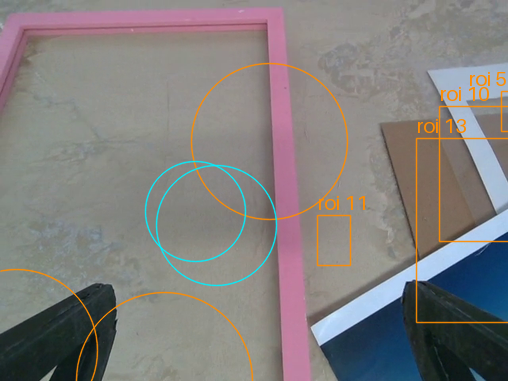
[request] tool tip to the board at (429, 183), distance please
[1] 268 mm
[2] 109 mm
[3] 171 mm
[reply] [1]
